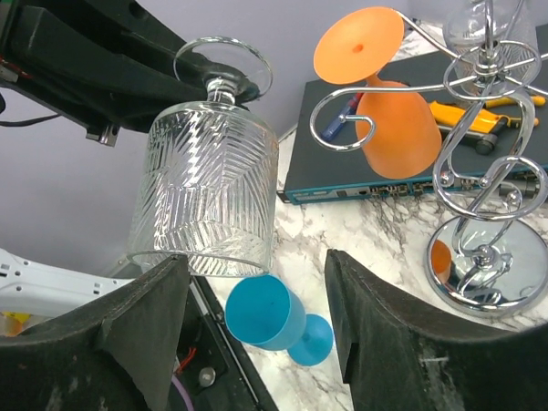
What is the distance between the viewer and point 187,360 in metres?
0.58

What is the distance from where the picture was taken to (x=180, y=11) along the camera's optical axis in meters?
0.59

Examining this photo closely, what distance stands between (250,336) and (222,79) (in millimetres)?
312

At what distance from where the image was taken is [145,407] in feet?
0.32

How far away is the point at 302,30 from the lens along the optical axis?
28.37 inches

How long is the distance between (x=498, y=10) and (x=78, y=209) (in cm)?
71.5

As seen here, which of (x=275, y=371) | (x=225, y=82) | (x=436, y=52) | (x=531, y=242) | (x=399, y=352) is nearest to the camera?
(x=399, y=352)

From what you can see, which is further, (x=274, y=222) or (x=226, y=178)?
(x=274, y=222)

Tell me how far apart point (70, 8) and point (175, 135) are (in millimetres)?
80

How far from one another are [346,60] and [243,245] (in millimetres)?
211

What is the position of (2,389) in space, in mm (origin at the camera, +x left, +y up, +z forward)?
(39, -27, 51)

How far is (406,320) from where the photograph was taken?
0.08 metres

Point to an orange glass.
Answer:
(393, 128)

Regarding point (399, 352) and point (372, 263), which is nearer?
point (399, 352)

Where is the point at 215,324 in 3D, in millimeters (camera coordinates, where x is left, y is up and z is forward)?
(100, -205, 607)

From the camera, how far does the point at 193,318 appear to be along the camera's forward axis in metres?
0.61

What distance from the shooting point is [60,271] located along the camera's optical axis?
442 mm

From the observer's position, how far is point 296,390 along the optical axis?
494 mm
